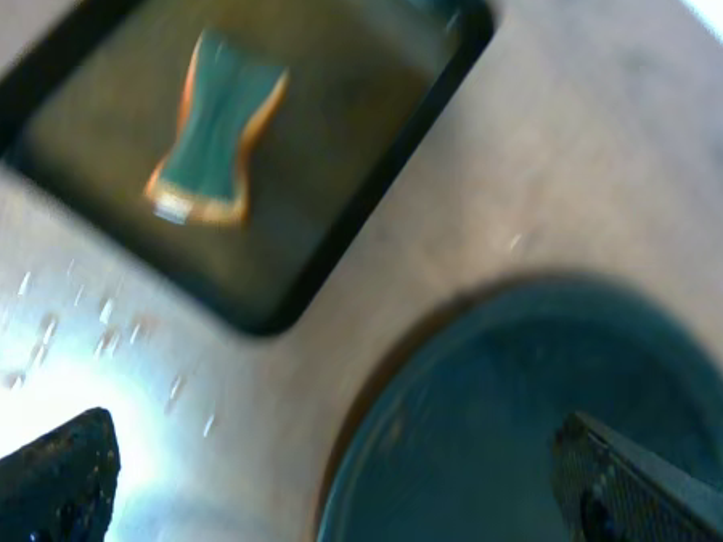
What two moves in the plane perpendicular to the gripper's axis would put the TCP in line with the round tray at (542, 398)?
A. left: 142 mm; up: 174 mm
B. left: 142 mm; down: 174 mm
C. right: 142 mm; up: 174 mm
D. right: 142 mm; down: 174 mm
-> D
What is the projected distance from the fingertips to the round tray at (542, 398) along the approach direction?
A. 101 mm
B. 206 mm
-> B
